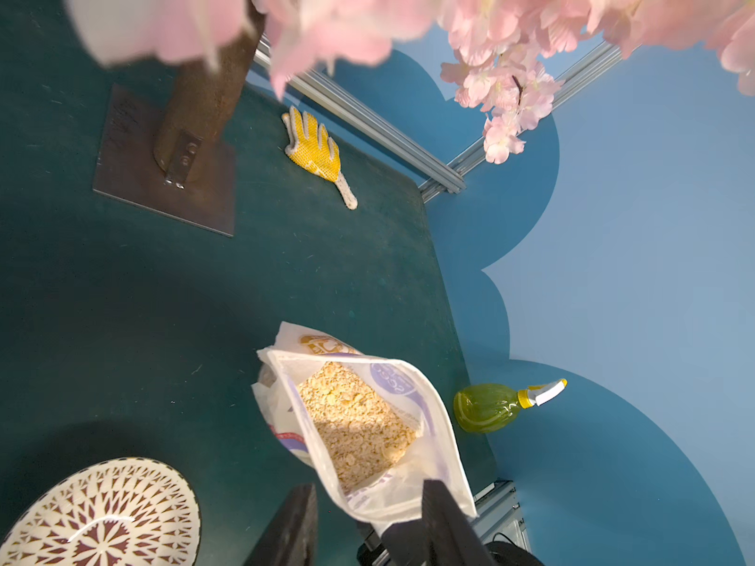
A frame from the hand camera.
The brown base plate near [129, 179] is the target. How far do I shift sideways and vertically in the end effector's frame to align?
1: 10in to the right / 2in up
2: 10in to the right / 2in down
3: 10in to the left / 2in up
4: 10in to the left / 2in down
3
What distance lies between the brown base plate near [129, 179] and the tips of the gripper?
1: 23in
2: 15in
2
